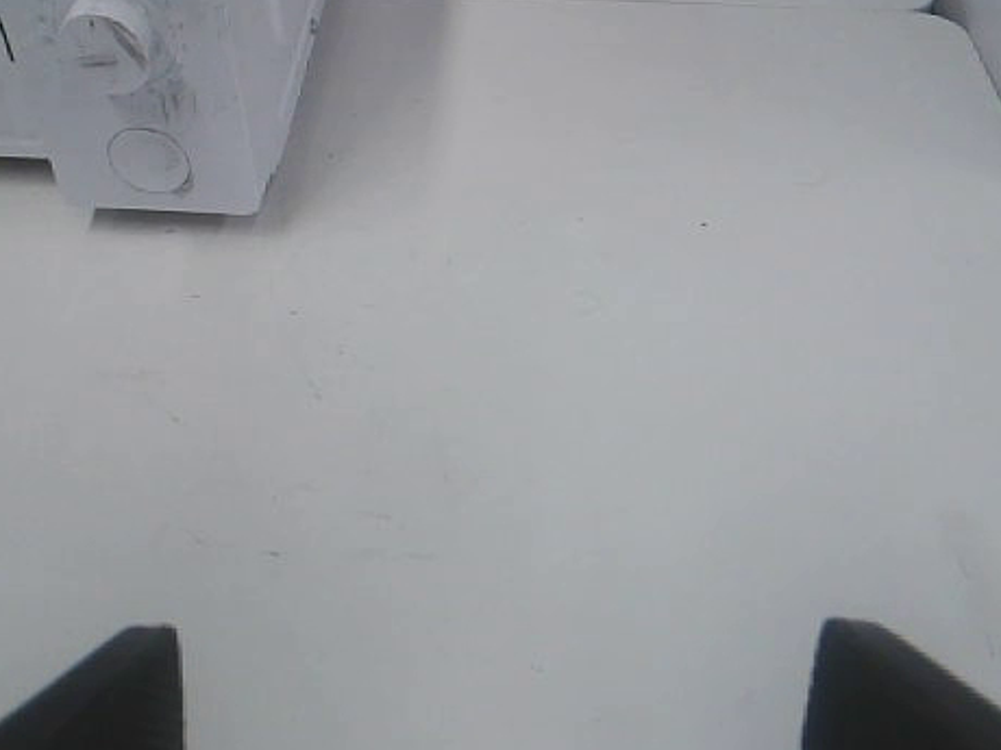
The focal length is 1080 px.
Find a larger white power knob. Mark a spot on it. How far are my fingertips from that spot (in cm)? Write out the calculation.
Where the fingertips would meet: at (497, 701), depth ≈ 12.0 cm
Larger white power knob: at (107, 42), depth ≈ 43.2 cm
Ahead = object depth - fingertip depth = 43.2 - 12.0 = 31.2 cm
Right of the fingertips ≈ -15.3 cm
Down from the fingertips ≈ -18.0 cm
Total distance = sqrt(ahead^2 + right^2 + down^2) = sqrt(31.2^2 + (-15.3)^2 + (-18.0)^2) = 39.1 cm
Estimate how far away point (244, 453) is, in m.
0.44
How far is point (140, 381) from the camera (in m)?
0.47
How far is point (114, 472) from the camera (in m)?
0.43
